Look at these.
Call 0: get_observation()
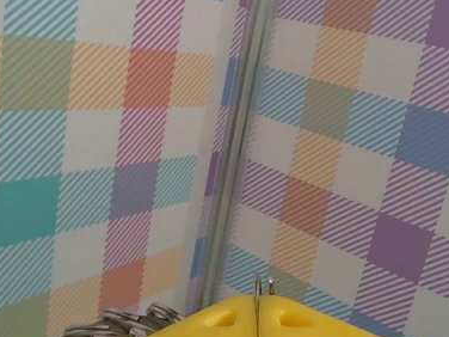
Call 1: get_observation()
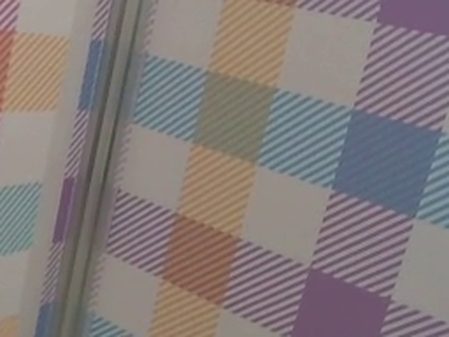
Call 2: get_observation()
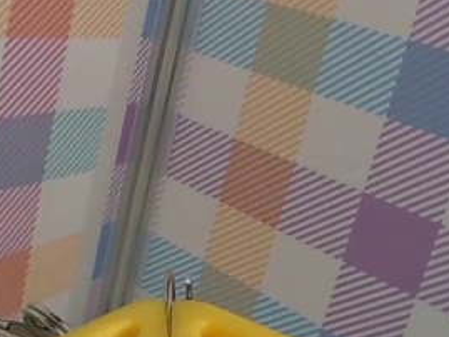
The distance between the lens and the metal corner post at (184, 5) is 0.821 m.
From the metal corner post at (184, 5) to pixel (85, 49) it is 0.150 m.
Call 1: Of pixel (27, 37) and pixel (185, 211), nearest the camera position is pixel (27, 37).
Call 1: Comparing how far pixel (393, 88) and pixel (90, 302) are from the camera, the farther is pixel (90, 302).
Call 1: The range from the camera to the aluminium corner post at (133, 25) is 0.825 m.
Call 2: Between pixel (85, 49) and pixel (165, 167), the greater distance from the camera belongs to pixel (165, 167).
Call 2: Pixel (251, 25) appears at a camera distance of 0.799 m.
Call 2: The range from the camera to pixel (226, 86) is 0.833 m.
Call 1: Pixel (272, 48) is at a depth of 0.765 m.
